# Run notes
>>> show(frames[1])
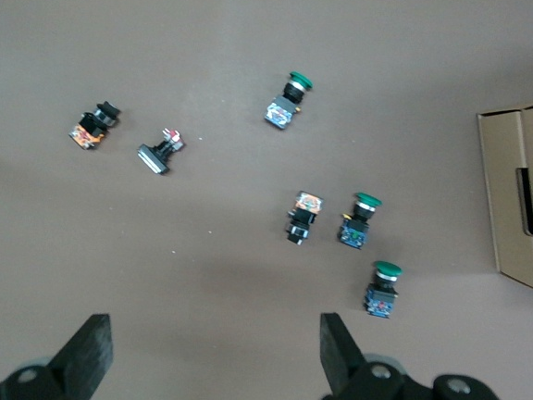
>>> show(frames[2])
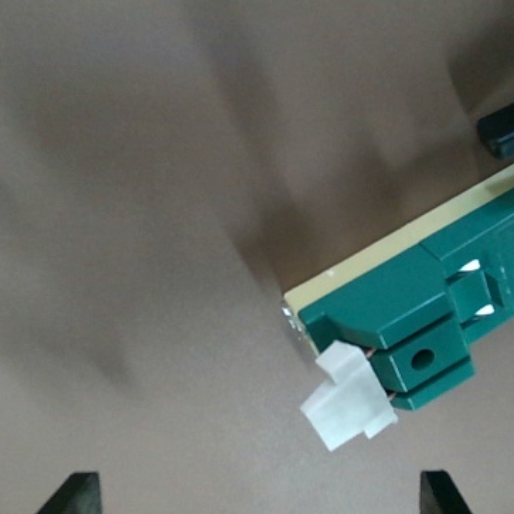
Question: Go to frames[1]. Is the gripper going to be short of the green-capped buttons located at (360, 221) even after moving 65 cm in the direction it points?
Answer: No.

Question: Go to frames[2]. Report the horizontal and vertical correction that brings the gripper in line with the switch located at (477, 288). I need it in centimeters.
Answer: 7.7 cm right and 5.6 cm up.

